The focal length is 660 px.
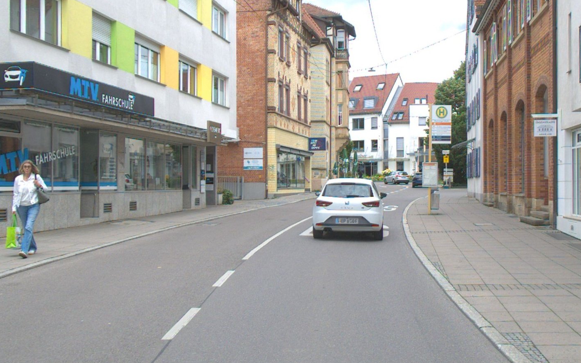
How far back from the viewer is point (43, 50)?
17182mm

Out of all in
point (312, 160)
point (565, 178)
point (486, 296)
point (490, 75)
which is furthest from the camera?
point (312, 160)

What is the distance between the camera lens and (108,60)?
21.1 metres

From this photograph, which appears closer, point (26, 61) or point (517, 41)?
point (26, 61)

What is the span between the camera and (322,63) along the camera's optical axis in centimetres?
5534

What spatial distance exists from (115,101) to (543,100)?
12580mm

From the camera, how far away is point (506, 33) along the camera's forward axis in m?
24.5

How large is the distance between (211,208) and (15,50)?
510 inches

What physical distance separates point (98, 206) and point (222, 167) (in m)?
20.4

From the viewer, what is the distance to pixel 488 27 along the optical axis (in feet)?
98.6

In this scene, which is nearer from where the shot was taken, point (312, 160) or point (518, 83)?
point (518, 83)

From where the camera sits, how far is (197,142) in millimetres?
26600

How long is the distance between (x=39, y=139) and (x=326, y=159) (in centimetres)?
3531

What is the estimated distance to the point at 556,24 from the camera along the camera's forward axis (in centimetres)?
1683

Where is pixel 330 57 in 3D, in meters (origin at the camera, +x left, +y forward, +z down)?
(-3.51, 58.62, -10.52)

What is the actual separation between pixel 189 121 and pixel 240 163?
13.5m

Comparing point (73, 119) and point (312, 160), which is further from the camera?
point (312, 160)

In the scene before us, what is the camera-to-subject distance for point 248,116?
40077mm

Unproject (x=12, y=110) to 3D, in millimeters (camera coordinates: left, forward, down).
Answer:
(6169, 15068, -1518)

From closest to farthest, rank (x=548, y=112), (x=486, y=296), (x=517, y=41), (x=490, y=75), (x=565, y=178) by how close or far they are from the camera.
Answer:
1. (x=486, y=296)
2. (x=565, y=178)
3. (x=548, y=112)
4. (x=517, y=41)
5. (x=490, y=75)

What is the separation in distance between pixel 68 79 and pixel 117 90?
244 centimetres

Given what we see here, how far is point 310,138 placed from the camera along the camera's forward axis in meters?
48.2

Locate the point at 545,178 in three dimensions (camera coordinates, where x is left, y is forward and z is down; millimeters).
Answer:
(-7712, 19758, -79)
